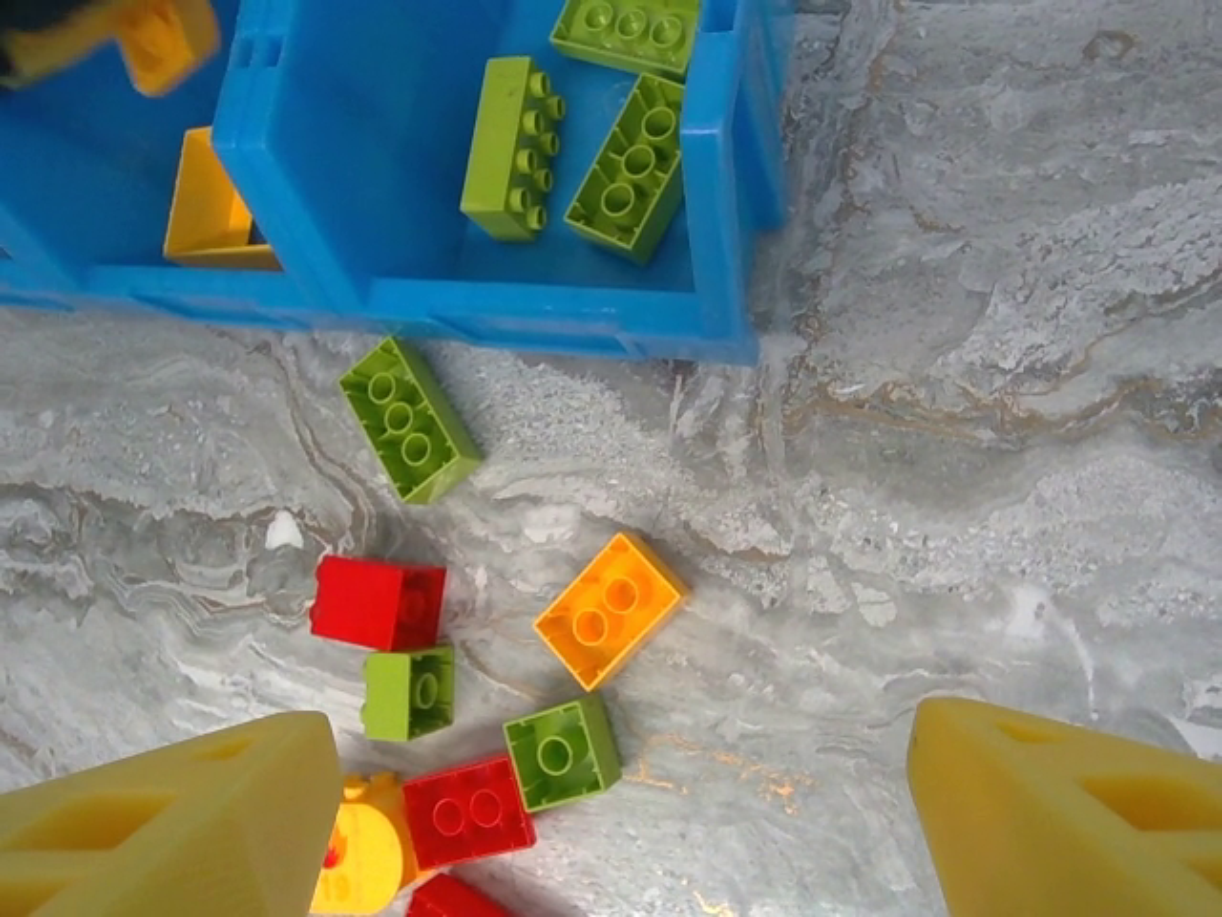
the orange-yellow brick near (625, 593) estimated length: 2.0 inches
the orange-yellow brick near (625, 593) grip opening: 1.2 inches
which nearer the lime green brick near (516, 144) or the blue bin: the blue bin
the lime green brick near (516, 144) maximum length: 2.7 inches
